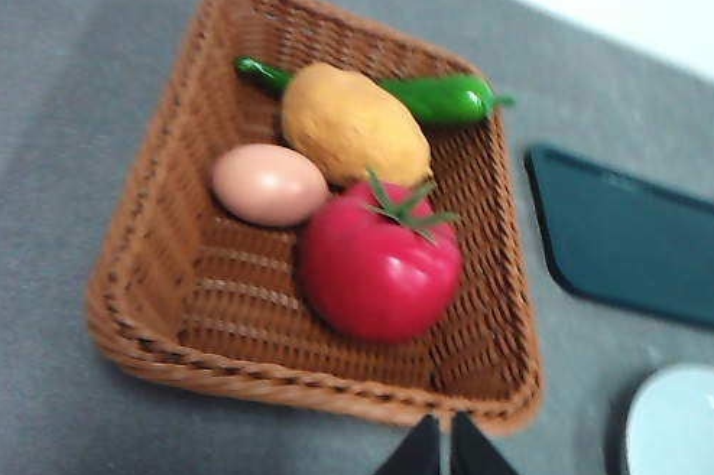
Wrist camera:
In the pointing direction, the distance still to close between the jaws and the egg is 22.7 cm.
Given the green pepper and the glossy red tomato, the closer one to the gripper is the glossy red tomato.
Along the tool axis, the brown wicker basket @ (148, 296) sits beyond the tool tip by 15.2 cm.
Depth aside, aligning with the orange fruit needs a move of 5.1 cm to the left and 2.2 cm up.
The orange fruit lies ahead of the gripper tips, along the gripper axis, by 26.9 cm.
The lateral shift required before the jaws line up with the egg is 9.2 cm to the left.
The brown wicker basket lies to the gripper's left.
